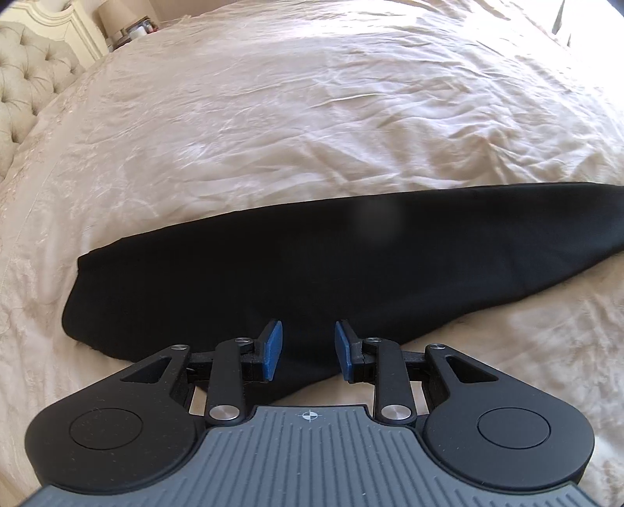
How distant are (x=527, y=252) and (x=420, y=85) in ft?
1.013

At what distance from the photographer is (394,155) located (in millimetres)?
323

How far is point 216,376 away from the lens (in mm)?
79

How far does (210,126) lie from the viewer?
416mm

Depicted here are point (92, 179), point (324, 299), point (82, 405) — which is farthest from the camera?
point (92, 179)

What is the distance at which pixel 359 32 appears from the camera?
0.522 meters

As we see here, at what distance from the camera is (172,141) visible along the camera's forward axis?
421 millimetres

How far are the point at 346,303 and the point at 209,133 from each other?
342 mm

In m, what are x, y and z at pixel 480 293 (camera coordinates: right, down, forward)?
(0.153, 0.030, 0.228)

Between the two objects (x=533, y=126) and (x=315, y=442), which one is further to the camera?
(x=533, y=126)

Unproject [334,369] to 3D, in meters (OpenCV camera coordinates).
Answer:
(0.020, 0.089, 0.224)

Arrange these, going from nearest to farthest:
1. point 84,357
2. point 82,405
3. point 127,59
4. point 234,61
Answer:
1. point 82,405
2. point 84,357
3. point 234,61
4. point 127,59

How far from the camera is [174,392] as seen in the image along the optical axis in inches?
2.82

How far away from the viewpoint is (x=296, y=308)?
248mm

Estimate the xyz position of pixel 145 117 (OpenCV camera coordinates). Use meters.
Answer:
(-0.355, -0.307, 0.501)

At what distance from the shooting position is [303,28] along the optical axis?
59.5 cm

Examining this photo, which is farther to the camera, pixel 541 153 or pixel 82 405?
pixel 541 153

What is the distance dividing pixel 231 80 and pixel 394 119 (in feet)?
1.152

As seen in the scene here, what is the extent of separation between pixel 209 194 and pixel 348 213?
17.5cm

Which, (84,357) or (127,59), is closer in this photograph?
(84,357)

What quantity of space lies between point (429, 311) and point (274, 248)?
0.504ft

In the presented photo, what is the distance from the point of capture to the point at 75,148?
503 mm

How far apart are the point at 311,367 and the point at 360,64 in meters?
0.484
